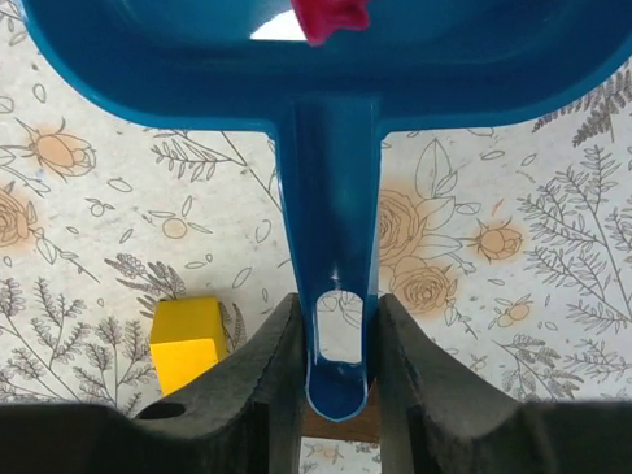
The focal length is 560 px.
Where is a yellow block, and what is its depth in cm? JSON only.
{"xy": [187, 327], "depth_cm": 22.1}
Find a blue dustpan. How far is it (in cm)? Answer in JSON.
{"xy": [493, 39], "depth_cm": 11.5}
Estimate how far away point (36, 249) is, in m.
0.213
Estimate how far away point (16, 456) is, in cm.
3.4
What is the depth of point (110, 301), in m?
0.232
